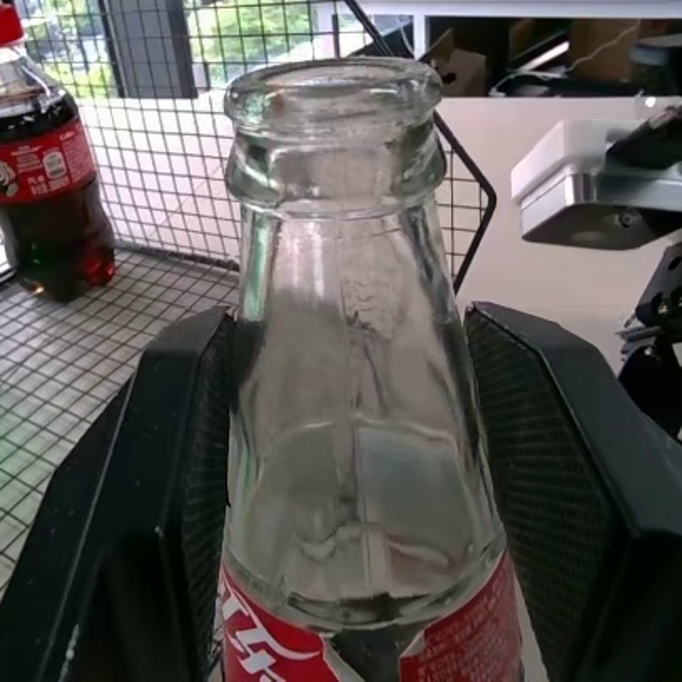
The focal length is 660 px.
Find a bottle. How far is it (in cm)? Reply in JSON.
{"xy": [365, 555], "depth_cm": 9.3}
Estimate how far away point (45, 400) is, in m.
0.31
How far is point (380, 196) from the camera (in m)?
0.09
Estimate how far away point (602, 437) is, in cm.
6.3
